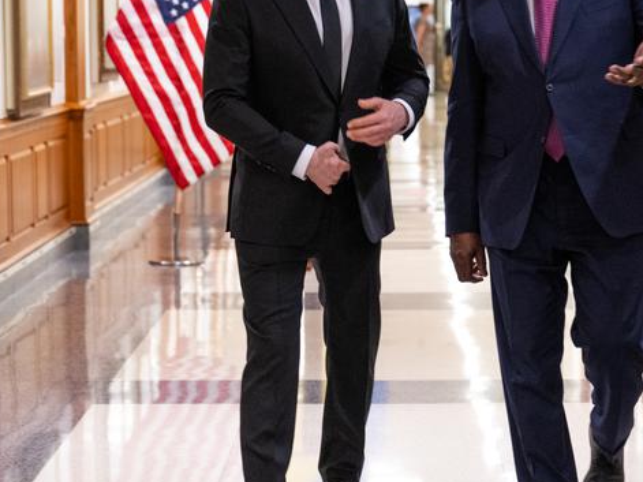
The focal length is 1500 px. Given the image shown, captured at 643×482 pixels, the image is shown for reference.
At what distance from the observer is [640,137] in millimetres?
3524

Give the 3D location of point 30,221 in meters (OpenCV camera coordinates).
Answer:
(-1.75, -0.12, 9.13)

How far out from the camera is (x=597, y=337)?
143 inches

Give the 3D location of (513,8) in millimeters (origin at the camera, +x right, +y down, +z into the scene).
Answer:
(454, -548, 3524)

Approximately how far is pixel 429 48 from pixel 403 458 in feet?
93.3

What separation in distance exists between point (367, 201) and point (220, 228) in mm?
7479

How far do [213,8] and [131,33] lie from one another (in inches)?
194

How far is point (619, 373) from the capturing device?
369cm

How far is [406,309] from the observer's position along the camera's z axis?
7559 millimetres

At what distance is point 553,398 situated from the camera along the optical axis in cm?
366

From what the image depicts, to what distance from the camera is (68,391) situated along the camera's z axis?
19.1ft

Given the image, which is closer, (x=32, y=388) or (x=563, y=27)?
(x=563, y=27)

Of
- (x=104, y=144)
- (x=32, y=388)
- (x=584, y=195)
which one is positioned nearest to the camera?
(x=584, y=195)

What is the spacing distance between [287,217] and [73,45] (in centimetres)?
688

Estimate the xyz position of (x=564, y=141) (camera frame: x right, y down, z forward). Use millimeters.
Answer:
(564, -231, 3467)

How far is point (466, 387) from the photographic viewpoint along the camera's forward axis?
226 inches

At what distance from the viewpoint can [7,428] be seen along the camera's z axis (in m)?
5.29

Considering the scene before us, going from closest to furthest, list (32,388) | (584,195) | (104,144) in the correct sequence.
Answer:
(584,195)
(32,388)
(104,144)

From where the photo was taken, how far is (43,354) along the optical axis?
6.61 meters

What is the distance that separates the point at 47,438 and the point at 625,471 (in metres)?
1.93

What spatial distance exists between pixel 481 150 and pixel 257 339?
0.71 m

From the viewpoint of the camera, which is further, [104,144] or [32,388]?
[104,144]
